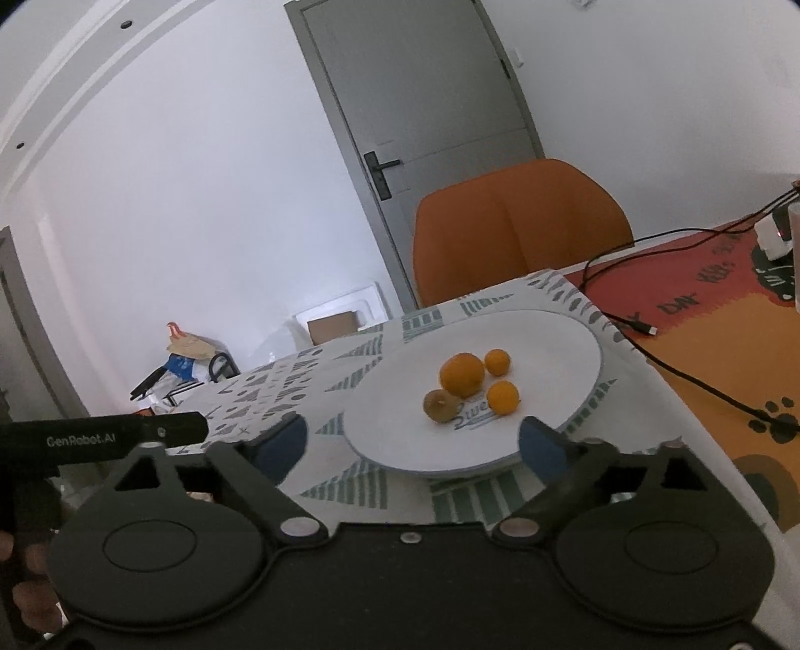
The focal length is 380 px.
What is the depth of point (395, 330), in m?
0.520
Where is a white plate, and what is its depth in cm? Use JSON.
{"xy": [550, 350], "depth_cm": 29.5}
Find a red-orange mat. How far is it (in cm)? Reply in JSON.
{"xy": [700, 310], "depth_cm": 29.4}
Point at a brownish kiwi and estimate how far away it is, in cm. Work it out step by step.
Pixel: (440, 406)
Edges: (424, 397), (456, 416)
Span in pixels = sqrt((456 - 424)**2 + (416 - 397)**2) = 37 px
True span ~ 3.0 cm
Depth = focal length * true span / span in pixels = 380 * 3.0 / 37 = 30.8 cm
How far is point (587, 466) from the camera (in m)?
0.076
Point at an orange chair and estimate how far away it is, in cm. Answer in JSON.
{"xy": [515, 225], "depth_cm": 77.2}
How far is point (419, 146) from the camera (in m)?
1.537
